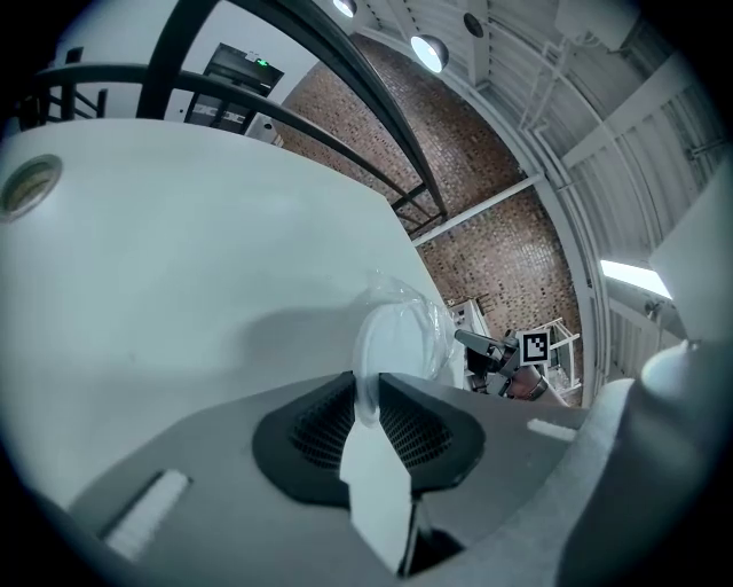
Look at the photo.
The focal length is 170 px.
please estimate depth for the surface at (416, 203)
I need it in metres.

1.36

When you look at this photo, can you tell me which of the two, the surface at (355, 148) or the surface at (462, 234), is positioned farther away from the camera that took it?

surface at (355, 148)

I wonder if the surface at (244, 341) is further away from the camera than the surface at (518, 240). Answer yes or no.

No.

